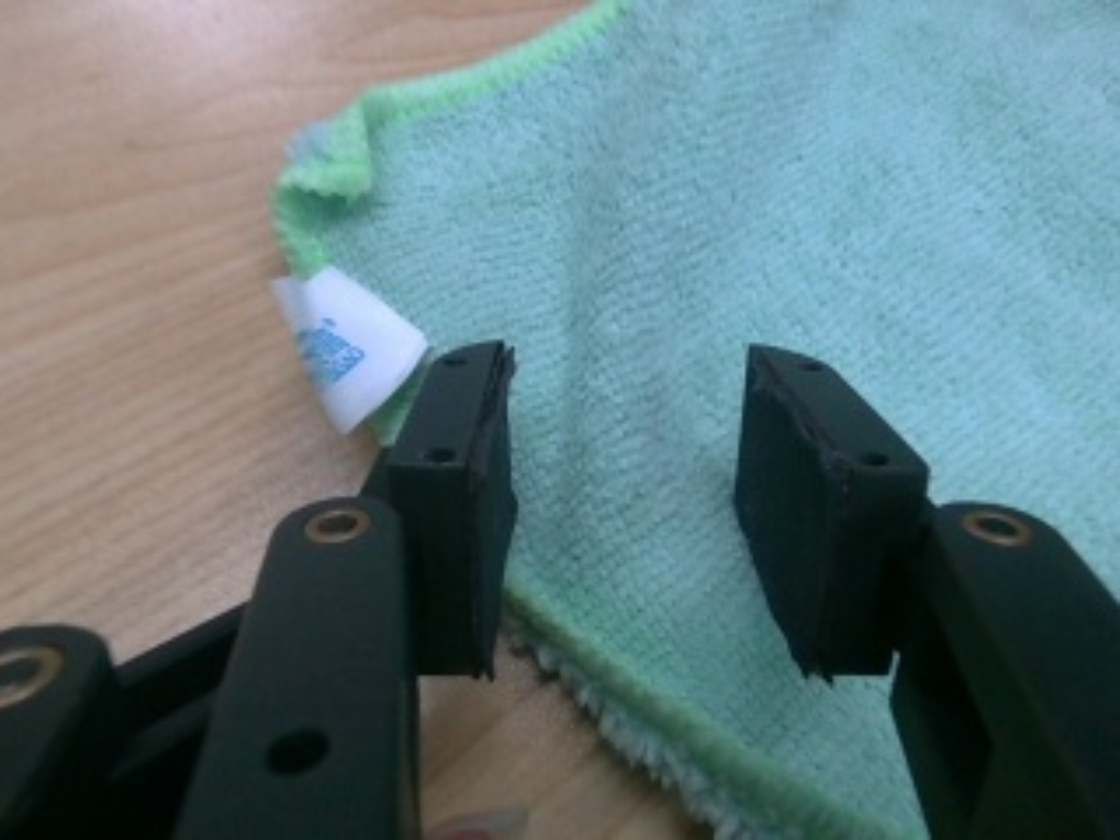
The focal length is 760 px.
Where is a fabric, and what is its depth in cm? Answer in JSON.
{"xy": [967, 197], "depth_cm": 13.4}
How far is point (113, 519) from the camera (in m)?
0.104
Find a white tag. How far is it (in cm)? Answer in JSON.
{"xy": [358, 341], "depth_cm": 9.8}
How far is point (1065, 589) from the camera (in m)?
0.062
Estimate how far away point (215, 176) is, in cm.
13.0
